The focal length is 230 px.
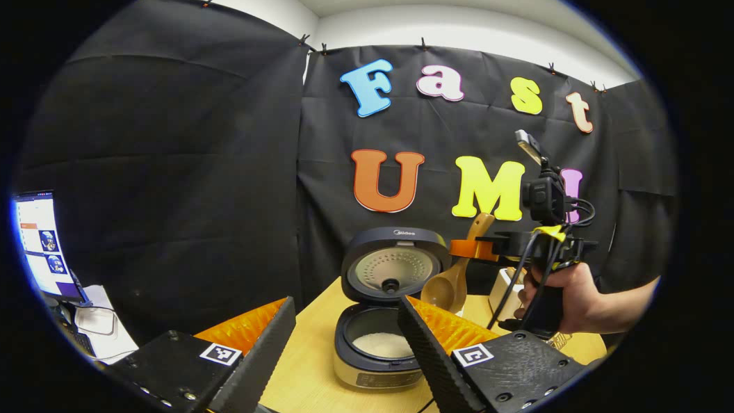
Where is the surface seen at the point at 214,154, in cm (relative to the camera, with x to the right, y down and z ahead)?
(-51.3, -19.9, 60.2)

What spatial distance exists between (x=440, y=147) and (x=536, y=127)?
1.821 ft

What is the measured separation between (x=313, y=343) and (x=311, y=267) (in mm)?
575

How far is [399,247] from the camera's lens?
0.385 meters

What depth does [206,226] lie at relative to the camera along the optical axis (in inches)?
23.72

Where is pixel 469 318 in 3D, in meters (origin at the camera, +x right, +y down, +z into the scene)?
(0.350, 0.426, 0.603)

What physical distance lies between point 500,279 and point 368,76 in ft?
3.733

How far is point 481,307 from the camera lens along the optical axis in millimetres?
665

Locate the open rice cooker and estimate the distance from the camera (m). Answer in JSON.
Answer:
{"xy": [379, 331], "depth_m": 0.470}

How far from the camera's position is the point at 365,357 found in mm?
315

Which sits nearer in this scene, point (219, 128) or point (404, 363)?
point (404, 363)

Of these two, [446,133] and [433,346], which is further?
[446,133]

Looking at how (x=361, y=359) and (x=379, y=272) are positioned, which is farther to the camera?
(x=379, y=272)

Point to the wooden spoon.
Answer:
(453,279)

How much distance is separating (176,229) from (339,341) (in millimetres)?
605

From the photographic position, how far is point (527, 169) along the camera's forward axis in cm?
83.3

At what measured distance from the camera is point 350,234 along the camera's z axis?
97.0 cm

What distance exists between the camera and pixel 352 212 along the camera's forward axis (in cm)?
96.2

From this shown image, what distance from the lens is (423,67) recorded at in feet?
2.778
